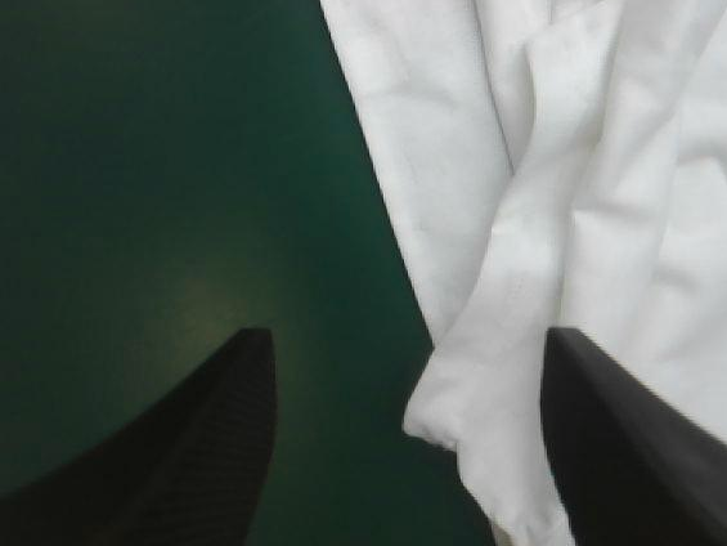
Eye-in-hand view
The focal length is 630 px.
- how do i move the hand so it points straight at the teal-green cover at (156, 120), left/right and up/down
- 98 millimetres left, then 14 millimetres up
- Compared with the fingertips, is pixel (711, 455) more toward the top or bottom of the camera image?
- bottom
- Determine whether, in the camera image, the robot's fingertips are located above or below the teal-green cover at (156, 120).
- below
